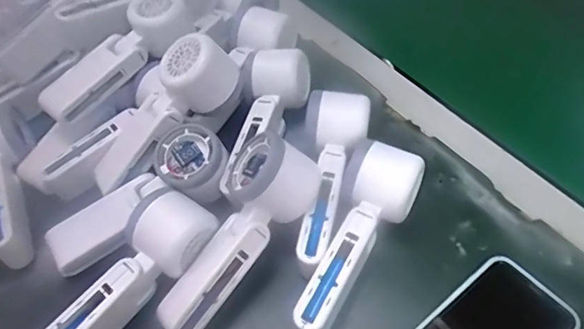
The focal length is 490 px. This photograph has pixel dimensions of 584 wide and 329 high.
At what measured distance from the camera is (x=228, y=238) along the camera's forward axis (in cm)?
37.6

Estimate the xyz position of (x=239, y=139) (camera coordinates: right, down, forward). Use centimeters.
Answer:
(-4.6, -2.2, 43.1)

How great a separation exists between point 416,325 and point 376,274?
4.9 centimetres

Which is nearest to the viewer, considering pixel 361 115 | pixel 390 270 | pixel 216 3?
pixel 390 270

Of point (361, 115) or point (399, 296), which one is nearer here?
point (399, 296)

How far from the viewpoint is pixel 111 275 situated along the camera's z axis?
0.37 m

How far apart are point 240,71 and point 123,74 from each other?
0.355 ft

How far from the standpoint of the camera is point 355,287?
0.39 meters

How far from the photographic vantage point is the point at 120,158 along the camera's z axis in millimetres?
431

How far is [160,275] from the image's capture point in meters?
0.40

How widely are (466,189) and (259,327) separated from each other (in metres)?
0.21

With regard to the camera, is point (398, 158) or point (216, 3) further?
point (216, 3)

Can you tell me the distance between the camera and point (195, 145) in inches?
16.33

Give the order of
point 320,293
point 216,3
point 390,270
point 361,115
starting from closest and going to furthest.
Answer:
point 320,293 → point 390,270 → point 361,115 → point 216,3

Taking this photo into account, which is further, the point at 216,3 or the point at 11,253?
the point at 216,3

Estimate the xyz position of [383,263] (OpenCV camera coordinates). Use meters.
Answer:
(0.074, 0.080, 0.400)

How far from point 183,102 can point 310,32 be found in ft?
0.66

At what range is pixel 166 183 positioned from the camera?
0.41 metres

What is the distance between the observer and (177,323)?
348 millimetres

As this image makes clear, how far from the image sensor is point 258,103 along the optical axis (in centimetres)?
44.8

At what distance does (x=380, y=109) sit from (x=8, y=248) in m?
0.37

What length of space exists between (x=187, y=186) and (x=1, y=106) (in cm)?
20.7

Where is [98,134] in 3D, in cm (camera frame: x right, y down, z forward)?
(-17.4, -2.7, 44.1)
